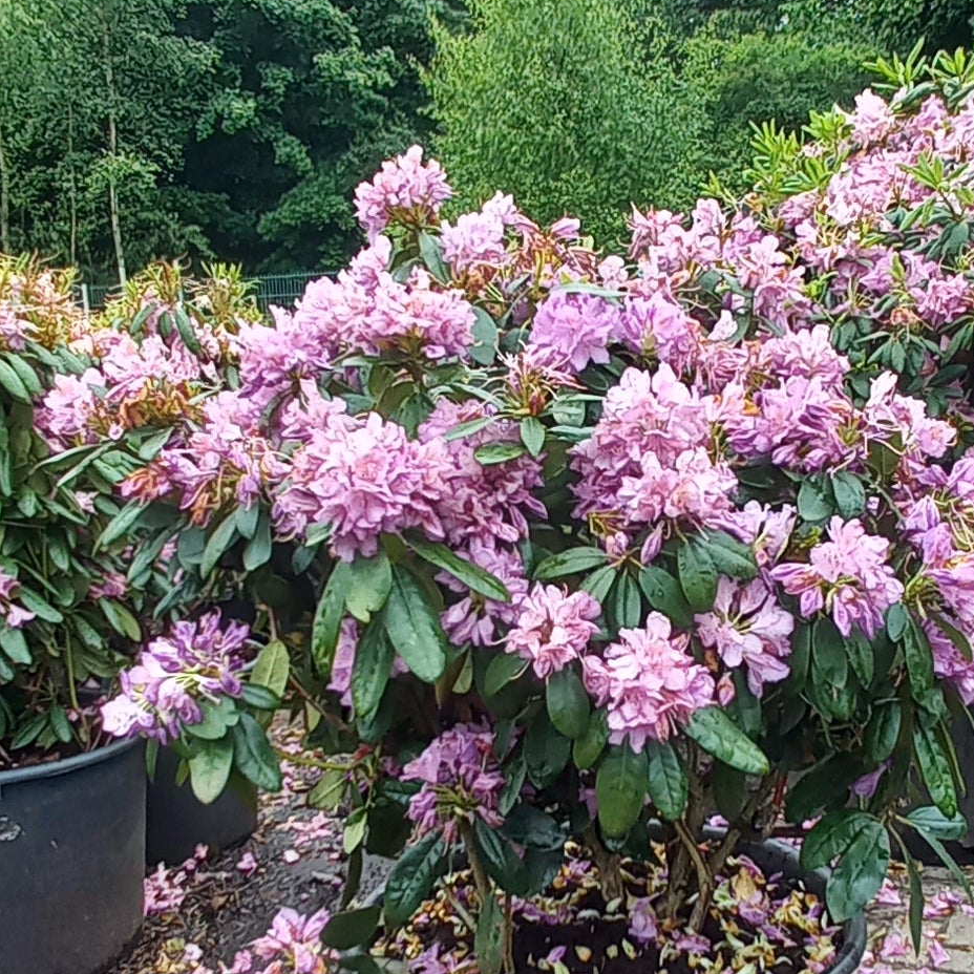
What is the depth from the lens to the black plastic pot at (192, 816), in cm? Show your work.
Edges: (173, 748), (173, 868)
Physical size across the view ≈ 30.6 cm
Size in the image = 868 − 748 = 120 px
Focal length ≈ 1410 px
Depth = focal length × physical size ÷ size in the image = 1410 × 30.6 ÷ 120 = 359.6 cm
